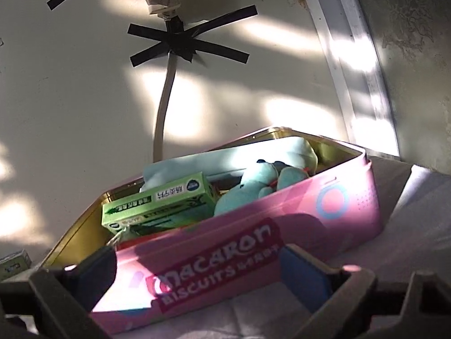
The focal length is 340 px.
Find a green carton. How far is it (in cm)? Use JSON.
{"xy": [187, 200], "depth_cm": 34.9}
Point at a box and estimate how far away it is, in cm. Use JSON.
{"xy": [212, 261], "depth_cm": 24.8}
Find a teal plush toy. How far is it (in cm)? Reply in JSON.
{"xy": [257, 179], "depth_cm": 32.0}
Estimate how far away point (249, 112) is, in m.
0.58
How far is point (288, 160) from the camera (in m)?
0.35
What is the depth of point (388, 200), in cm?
29.8
